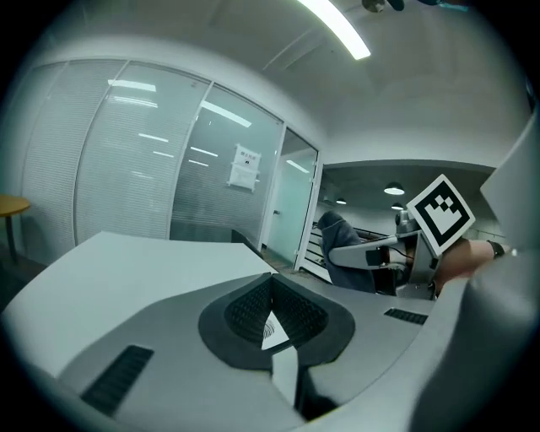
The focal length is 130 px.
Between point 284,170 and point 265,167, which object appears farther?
point 284,170

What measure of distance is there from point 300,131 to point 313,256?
2469 millimetres

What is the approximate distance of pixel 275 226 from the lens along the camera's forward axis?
3069 mm

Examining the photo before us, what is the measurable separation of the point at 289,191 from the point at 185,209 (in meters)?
2.14

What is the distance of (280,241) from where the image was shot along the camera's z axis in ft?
9.42

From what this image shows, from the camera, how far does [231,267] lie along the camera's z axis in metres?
0.60

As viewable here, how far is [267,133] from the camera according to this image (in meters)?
1.63

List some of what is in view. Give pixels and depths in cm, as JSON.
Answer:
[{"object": "cloth", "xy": [339, 233], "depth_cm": 18.1}]

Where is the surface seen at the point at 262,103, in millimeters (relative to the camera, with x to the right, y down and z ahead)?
(-108, -1565, 1479)

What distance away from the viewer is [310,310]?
6.4 centimetres

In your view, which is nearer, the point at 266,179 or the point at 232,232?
the point at 232,232

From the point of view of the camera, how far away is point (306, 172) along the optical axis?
8.269 ft

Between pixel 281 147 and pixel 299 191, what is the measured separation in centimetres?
106.8

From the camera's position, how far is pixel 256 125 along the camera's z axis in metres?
1.50

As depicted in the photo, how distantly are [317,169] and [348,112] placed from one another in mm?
1452

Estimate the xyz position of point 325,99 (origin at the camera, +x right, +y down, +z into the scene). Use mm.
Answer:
(1234, -2560, 2175)

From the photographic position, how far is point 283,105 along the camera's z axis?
1696 millimetres

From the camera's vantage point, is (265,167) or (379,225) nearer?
(265,167)
